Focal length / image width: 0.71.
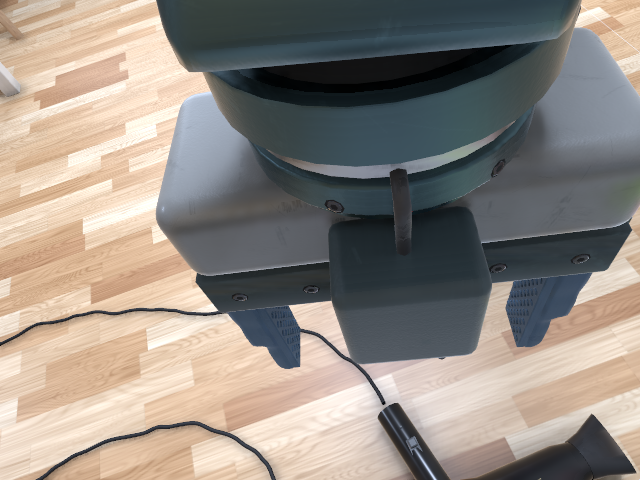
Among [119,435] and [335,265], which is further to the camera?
[119,435]

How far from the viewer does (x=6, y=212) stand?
1.051 metres

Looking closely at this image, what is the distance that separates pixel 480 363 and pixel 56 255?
33.36 inches

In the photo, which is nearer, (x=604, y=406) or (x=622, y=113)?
(x=622, y=113)

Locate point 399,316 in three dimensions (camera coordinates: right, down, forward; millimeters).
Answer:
(16, 16, 94)

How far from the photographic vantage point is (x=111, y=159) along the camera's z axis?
1085mm

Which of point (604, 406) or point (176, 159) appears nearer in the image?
point (176, 159)

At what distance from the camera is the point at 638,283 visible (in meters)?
0.711

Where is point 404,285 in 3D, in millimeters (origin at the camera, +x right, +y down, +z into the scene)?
(16, 9, 89)

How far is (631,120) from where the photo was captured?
3.63 inches

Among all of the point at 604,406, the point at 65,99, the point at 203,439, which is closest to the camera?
the point at 604,406

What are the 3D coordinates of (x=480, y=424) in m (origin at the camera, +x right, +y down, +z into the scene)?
(0.226, 0.260, 0.644)

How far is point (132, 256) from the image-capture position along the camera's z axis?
917mm

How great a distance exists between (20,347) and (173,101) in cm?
66.0

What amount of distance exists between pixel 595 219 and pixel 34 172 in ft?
4.156

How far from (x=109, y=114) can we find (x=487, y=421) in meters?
1.108

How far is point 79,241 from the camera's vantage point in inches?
37.92

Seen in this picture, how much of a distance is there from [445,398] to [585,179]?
64.1 cm

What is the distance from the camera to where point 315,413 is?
69.2 cm

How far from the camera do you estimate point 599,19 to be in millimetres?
1047

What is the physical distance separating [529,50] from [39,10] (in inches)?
76.64

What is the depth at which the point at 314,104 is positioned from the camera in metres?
0.066

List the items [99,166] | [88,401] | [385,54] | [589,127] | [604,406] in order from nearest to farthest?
1. [385,54]
2. [589,127]
3. [604,406]
4. [88,401]
5. [99,166]
